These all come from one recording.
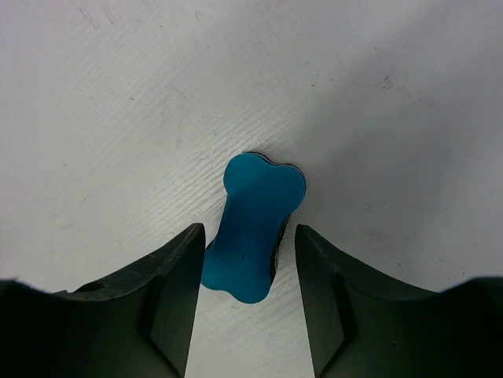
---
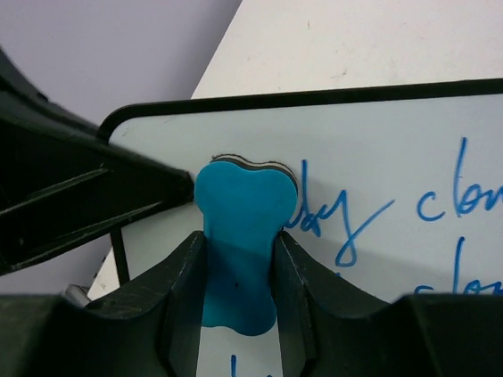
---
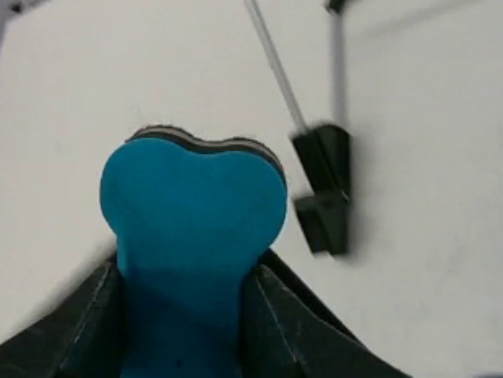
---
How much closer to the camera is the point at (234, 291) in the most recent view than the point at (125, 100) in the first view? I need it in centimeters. 3cm
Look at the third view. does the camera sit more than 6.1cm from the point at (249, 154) yep
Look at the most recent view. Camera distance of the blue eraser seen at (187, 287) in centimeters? 14cm
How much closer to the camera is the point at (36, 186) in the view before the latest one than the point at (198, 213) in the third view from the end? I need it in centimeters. 3cm
